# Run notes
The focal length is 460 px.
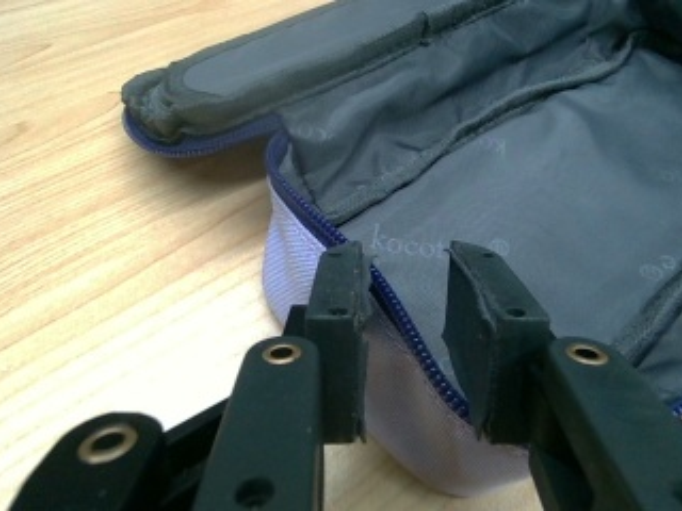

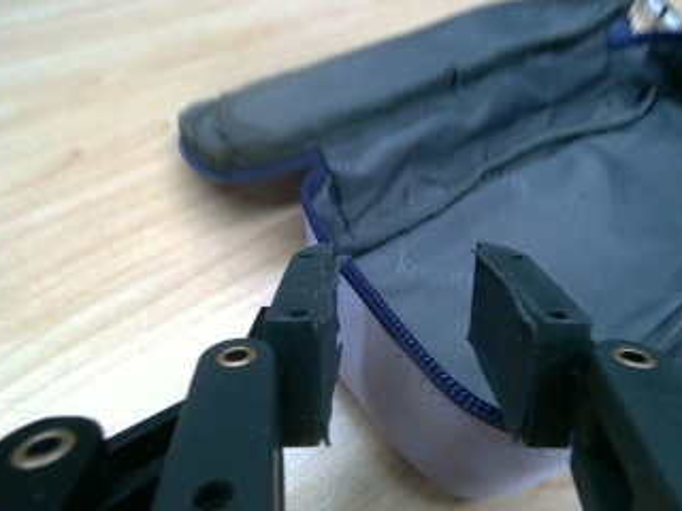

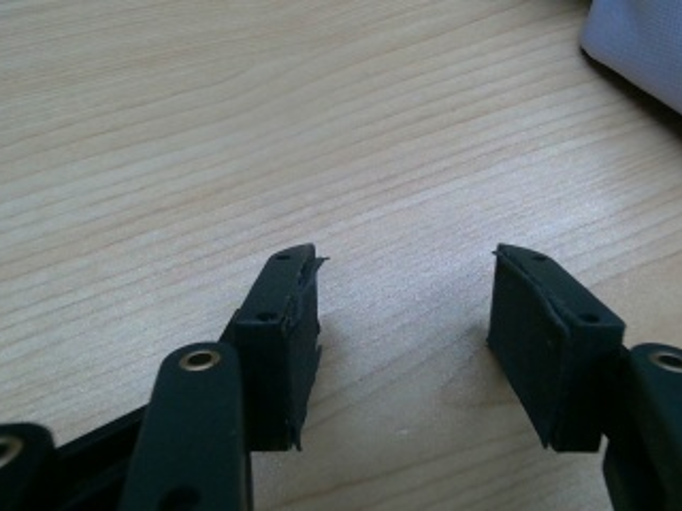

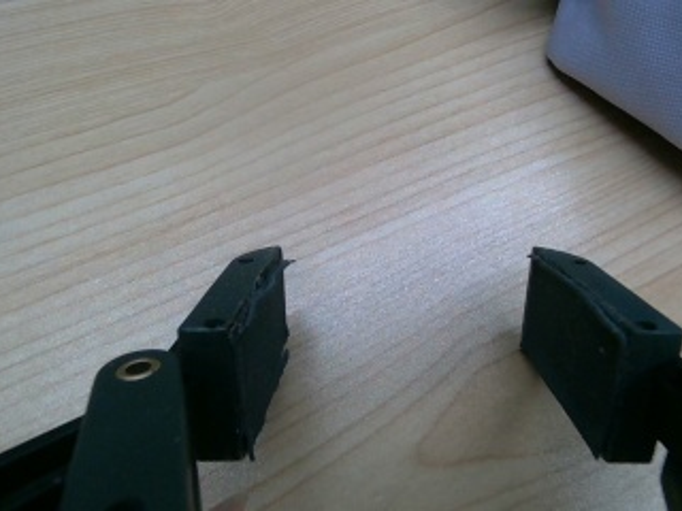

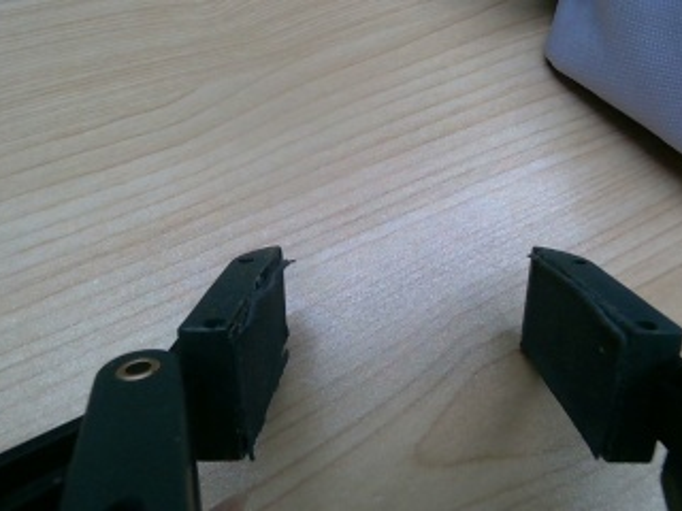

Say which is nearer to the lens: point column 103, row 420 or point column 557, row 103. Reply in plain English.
Between point column 557, row 103 and point column 103, row 420, the nearer to the camera turns out to be point column 103, row 420.
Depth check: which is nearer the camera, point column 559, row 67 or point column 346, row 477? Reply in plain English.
Of point column 559, row 67 and point column 346, row 477, the camera is closer to point column 346, row 477.
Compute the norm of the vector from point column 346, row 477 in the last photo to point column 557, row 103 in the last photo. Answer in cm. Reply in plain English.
A string stretched from point column 346, row 477 in the last photo to point column 557, row 103 in the last photo would measure 12.8 centimeters.
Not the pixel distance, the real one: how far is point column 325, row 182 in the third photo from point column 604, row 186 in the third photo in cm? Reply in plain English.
Point column 604, row 186 in the third photo lies at a distance from point column 325, row 182 in the third photo of about 8.1 centimeters.
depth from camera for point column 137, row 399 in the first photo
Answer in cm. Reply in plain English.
Measured from the camera, point column 137, row 399 in the first photo is 13.2 centimeters away.
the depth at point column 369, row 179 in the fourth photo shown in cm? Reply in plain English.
Along the camera's viewing axis, point column 369, row 179 in the fourth photo shown is 13.3 centimeters out.
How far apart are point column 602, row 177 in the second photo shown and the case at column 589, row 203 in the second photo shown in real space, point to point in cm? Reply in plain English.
The distance from point column 602, row 177 in the second photo shown to the case at column 589, row 203 in the second photo shown is 1.8 centimeters.
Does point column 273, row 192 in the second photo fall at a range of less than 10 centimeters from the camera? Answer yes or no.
No
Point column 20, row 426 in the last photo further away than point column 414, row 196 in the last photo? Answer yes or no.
No
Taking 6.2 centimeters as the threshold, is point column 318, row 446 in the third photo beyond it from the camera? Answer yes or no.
Yes
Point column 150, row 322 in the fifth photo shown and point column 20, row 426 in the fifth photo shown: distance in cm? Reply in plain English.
The direct distance between point column 150, row 322 in the fifth photo shown and point column 20, row 426 in the fifth photo shown works out to 3.3 centimeters.
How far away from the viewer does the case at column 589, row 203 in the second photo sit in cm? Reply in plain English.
Measured from the camera, the case at column 589, row 203 in the second photo is 17.6 centimeters away.
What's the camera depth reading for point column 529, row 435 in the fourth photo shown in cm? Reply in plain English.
Point column 529, row 435 in the fourth photo shown is at a depth of 9.6 centimeters.
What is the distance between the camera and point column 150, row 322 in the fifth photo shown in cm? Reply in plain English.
In camera coordinates, point column 150, row 322 in the fifth photo shown has a depth of 11.3 centimeters.
